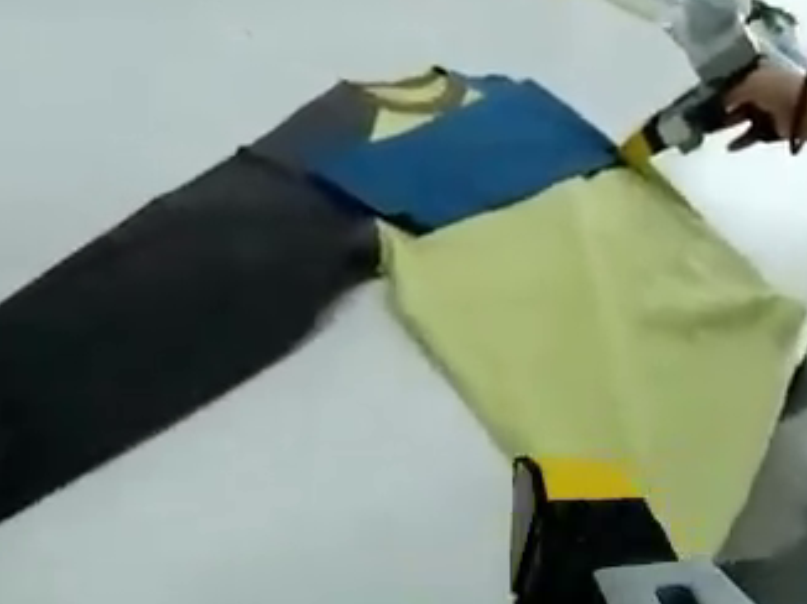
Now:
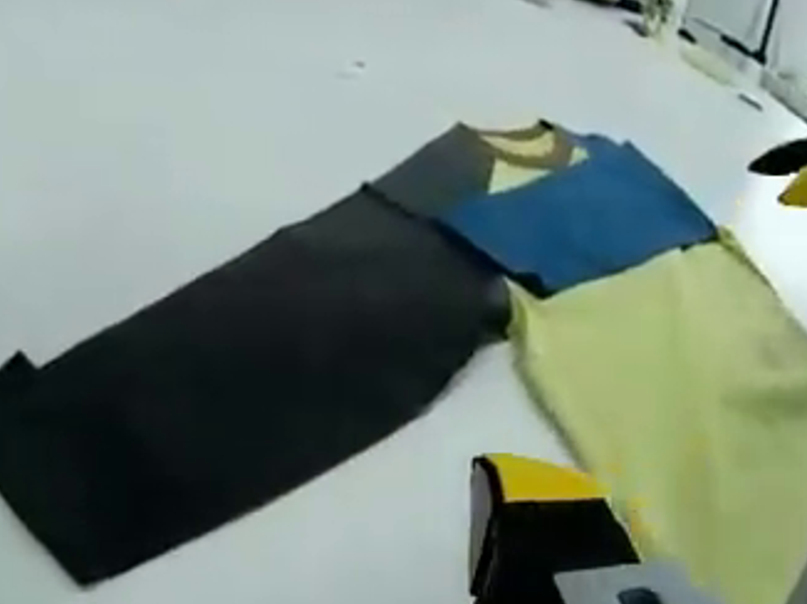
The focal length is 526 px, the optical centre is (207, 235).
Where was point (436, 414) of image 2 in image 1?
[309, 351]
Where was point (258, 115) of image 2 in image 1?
[145, 95]
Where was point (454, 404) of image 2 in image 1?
[326, 341]
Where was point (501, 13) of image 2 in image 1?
out of view
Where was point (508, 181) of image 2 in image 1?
[391, 129]
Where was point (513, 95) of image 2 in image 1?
[413, 46]
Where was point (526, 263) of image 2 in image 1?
[401, 204]
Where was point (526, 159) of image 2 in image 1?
[413, 106]
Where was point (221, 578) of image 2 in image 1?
[106, 513]
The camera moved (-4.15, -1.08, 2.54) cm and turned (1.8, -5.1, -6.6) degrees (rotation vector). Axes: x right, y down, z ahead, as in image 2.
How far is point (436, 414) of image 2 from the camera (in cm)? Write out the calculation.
Same point in image 1: (309, 351)
Lens distortion: too large to triangulate
Depth ≈ 21.1 cm
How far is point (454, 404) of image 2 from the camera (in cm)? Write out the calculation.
Same point in image 1: (326, 341)
Lens distortion: too large to triangulate
Depth ≈ 21.5 cm
